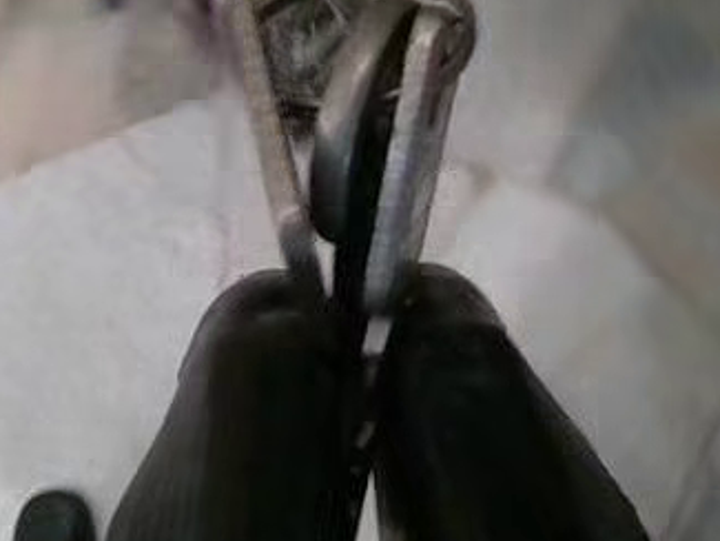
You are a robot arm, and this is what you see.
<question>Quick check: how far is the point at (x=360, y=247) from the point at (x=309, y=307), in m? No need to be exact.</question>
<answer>Roughly 0.01 meters</answer>
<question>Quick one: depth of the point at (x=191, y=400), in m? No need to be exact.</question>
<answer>Roughly 0.07 meters</answer>
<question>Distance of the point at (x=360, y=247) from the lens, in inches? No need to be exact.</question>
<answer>Roughly 3 inches</answer>
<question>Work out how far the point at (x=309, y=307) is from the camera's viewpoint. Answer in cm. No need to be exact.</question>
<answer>Roughly 8 centimeters</answer>
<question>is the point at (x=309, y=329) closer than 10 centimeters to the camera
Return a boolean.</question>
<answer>True</answer>
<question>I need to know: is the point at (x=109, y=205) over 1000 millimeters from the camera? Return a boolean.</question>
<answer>False</answer>
